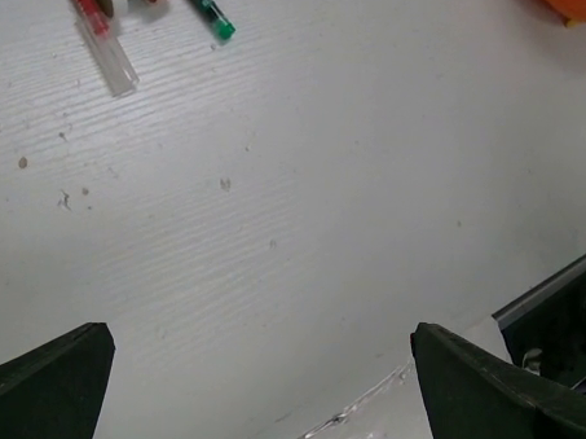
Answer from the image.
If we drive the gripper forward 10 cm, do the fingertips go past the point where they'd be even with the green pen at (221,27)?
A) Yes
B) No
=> B)
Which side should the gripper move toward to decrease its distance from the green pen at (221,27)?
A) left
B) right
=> A)
